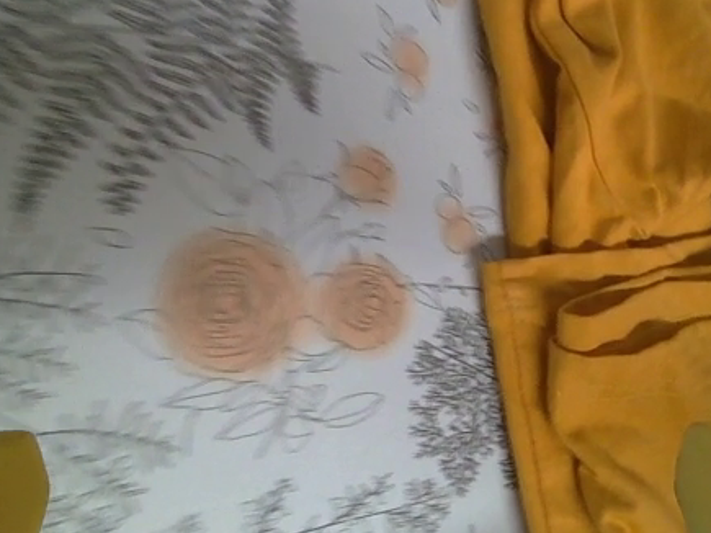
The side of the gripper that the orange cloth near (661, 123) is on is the right.
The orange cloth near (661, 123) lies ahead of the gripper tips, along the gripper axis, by 15.1 cm.
